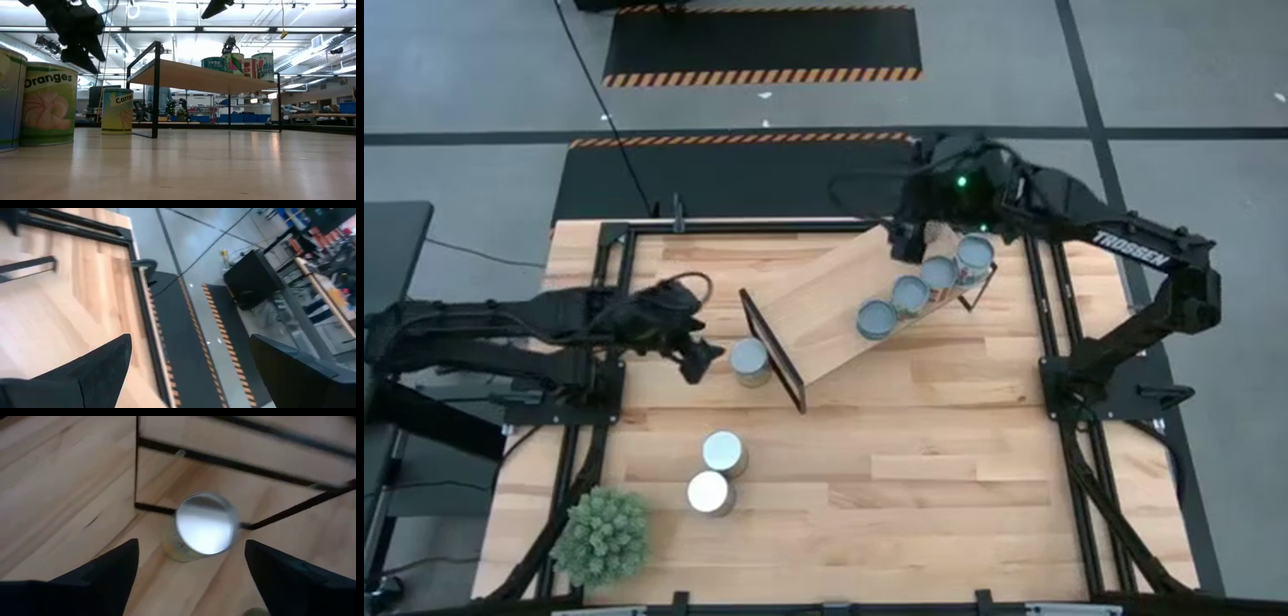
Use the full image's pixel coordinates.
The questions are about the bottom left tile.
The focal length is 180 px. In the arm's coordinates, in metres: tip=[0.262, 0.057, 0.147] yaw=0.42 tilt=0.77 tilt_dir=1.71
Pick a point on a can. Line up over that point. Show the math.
Can: pixel (207, 524)
Going straight down, the gripper lands at: (158, 573)
Gap right in the image ~ 0.035 m
Gap up in the image ~ 0.040 m
Image right, in the arm's axes = (cos(yaw), sin(yaw)) = (cos(0.42), sin(0.42)) = (0.913, 0.408)
Image up, in the arm's axes = (-sin(yaw), cos(yaw)) = (-0.408, 0.913)
Move = gap right * image right + gap up * image up = 0.035 * (0.913, 0.408) + 0.040 * (-0.408, 0.913) = (0.016, 0.051) m
Target = tip + move = (0.262, 0.057) + (0.016, 0.051) = (0.278, 0.108) m
Distance to move = sqrt(0.016**2 + 0.051**2) = 0.053 m
Lined up to begin with (within 0.02 m)? 0.053 >= 0.02, so no
